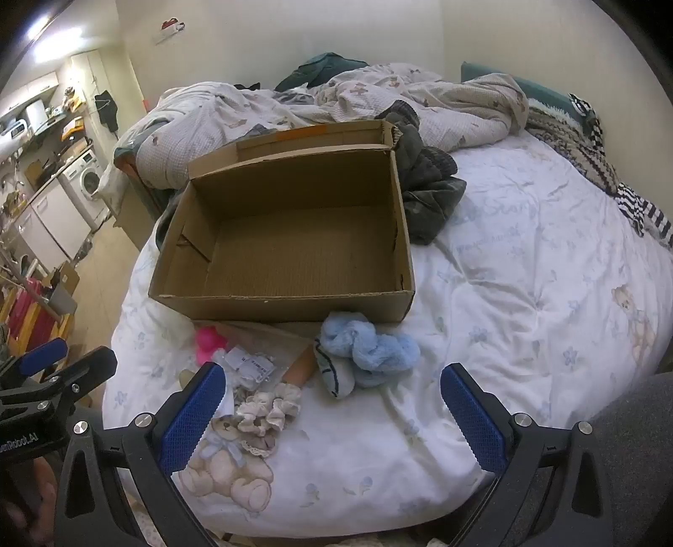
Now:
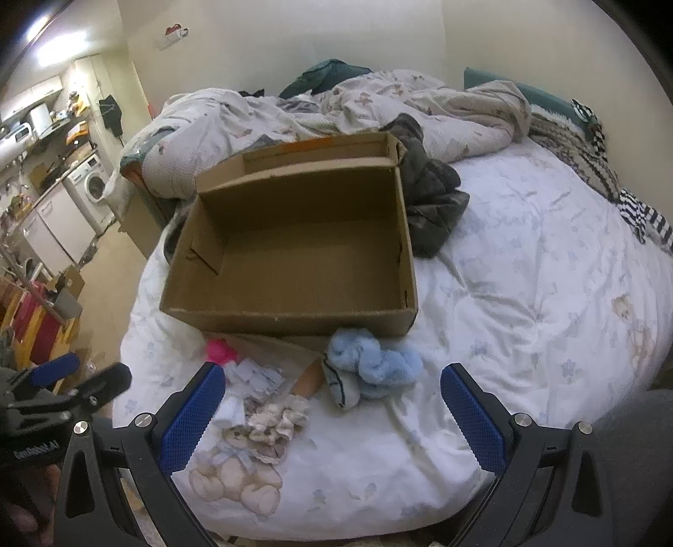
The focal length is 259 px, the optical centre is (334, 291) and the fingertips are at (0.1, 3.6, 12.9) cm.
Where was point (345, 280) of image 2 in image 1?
[339, 265]
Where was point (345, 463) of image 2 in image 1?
[340, 455]
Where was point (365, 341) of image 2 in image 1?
[359, 325]
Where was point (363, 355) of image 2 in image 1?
[358, 340]
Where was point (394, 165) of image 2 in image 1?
[389, 148]
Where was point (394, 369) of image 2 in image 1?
[390, 355]
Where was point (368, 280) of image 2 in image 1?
[362, 265]
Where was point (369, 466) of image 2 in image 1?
[365, 459]
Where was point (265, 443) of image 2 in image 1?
[255, 434]
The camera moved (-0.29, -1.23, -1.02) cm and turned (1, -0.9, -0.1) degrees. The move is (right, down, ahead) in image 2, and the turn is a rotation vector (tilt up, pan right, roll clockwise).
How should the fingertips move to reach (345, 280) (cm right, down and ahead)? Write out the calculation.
Same point in image 1: (339, 265)
Lens distortion: small
Corrected for the turn = (339, 265) rotated by (-1, 0.9, 0.1) degrees = (343, 270)
Parallax in y = 270 − 280 = -10 px
Pixels from centre = 270 − 291 = -21 px
Depth = (focal length × move down − pixels from centre × move ahead) ÷ parallax = (259 × (-1.23) − (-21) × (-1.02)) ÷ (-10) = (-318.57 − 21.42) ÷ (-10) = -339.99 ÷ (-10) = 34.0 cm
Right of the camera = (x − centre x) × depth ÷ focal length = (345 − 334) × 34.0 ÷ 259 = 1.4 cm
Down from the camera = (y − centre y) × depth ÷ focal length = (280 − 291) × 34.0 ÷ 259 = -1.4 cm
From the fingertips = (right, down, depth) − fingertips = (1.4, -1.4, 34.0) − (0.1, 3.6, 12.9) = (1.3, -5.0, 21.1) cm
Between the fingers? no
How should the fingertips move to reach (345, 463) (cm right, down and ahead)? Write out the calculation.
Same point in image 1: (340, 455)
Lens distortion: too large to triangulate
Estimated depth ≈ 21.3 cm
Right of the camera ≈ 1.1 cm
Down from the camera ≈ 16.8 cm
From the fingertips = (right, down, depth) − fingertips = (1.1, 16.8, 21.3) − (0.1, 3.6, 12.9) = (1.0, 13.2, 8.4) cm
Between the fingers? no
